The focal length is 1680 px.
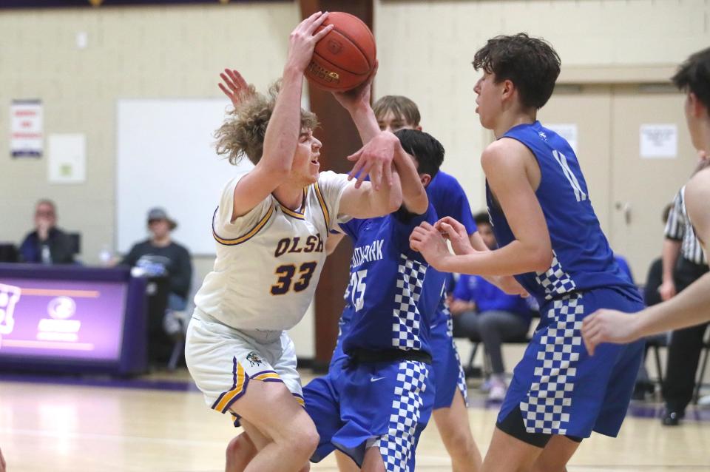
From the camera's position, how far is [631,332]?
13.7 feet

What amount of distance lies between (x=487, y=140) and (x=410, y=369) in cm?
1226

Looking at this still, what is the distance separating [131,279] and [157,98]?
3.65 metres

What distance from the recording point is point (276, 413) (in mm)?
5534

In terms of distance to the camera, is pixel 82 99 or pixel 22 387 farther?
pixel 82 99

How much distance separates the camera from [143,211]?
19.2m

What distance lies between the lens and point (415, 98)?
708 inches

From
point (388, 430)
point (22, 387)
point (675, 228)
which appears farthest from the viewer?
point (22, 387)

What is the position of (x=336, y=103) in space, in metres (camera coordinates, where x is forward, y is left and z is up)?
(16.47, 0.18, 1.30)

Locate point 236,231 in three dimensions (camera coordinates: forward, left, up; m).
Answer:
(5.61, 0.40, 0.01)

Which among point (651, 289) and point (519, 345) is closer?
point (651, 289)

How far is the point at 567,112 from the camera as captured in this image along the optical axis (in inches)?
700

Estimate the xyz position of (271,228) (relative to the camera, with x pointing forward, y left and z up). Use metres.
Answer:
(5.66, 0.28, 0.03)

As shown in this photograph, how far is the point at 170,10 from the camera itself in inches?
755

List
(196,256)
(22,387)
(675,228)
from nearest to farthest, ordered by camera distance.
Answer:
(675,228) < (22,387) < (196,256)

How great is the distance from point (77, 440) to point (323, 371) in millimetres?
6817

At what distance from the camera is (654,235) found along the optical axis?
17640mm

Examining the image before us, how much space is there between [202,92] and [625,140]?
4.80m

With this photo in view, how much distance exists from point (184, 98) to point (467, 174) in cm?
346

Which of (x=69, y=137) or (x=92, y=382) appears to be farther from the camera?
(x=69, y=137)

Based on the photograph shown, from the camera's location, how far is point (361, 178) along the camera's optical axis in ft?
18.1

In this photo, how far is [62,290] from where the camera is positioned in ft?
53.8

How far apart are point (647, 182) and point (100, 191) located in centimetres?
630
